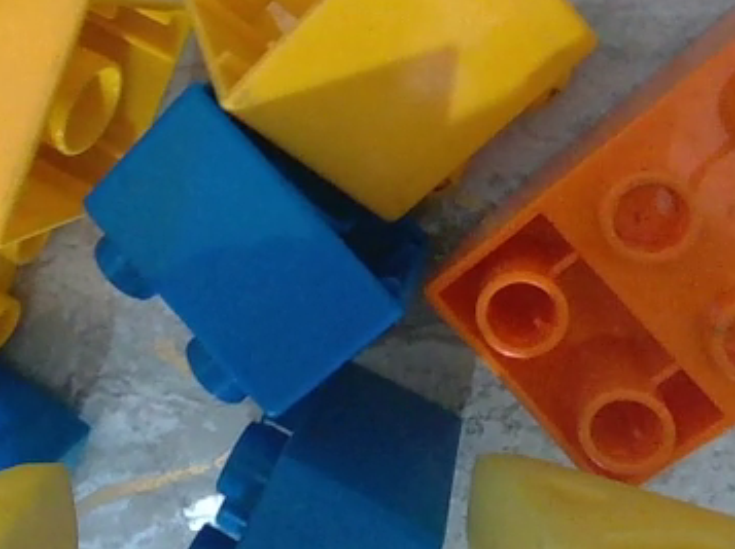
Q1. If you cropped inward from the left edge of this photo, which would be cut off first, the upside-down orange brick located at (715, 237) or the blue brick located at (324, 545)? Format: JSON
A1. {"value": "the blue brick"}

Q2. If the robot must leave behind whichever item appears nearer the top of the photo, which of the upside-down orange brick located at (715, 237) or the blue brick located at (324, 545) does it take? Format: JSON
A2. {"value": "the blue brick"}

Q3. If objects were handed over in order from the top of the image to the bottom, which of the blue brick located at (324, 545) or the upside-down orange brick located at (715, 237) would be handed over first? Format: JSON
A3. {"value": "the upside-down orange brick"}

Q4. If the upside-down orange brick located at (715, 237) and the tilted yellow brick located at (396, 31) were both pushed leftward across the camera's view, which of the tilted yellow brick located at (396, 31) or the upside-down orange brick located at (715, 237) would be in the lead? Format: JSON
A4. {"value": "the tilted yellow brick"}

